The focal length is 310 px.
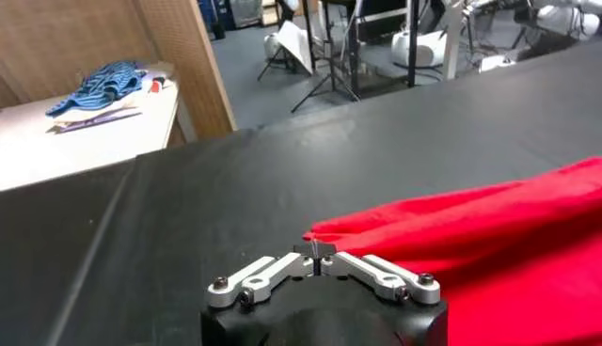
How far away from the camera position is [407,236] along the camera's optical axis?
0.26m

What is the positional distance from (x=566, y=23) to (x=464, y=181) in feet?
6.08

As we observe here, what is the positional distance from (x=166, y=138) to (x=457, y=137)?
1.852ft

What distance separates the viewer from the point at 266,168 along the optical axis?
1.514 ft

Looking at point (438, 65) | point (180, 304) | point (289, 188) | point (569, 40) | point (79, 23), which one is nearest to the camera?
point (180, 304)

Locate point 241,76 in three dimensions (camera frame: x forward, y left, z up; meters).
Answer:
(3.369, 0.658, 1.062)

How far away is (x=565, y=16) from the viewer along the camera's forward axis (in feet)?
5.07

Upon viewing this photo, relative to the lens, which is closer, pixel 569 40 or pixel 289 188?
pixel 289 188

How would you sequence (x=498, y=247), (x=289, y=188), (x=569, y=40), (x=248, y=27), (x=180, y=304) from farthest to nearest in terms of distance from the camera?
1. (x=248, y=27)
2. (x=569, y=40)
3. (x=289, y=188)
4. (x=180, y=304)
5. (x=498, y=247)

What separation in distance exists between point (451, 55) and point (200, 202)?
171.1 cm

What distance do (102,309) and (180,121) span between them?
2.797ft

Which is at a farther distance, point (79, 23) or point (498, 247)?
point (79, 23)

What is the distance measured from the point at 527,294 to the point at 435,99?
1.293 feet

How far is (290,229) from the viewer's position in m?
0.35

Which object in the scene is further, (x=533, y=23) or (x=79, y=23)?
(x=533, y=23)

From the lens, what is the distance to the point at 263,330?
13.7 cm

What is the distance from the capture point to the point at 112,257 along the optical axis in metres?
0.36

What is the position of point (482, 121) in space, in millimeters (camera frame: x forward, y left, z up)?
(476, -280, 81)

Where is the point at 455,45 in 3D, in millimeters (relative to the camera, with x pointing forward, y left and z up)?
(1643, -825, 687)

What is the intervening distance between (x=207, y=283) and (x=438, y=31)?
2877 millimetres

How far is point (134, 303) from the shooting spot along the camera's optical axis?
30.5 cm

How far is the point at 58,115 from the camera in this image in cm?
71.6

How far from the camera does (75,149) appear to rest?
638 millimetres
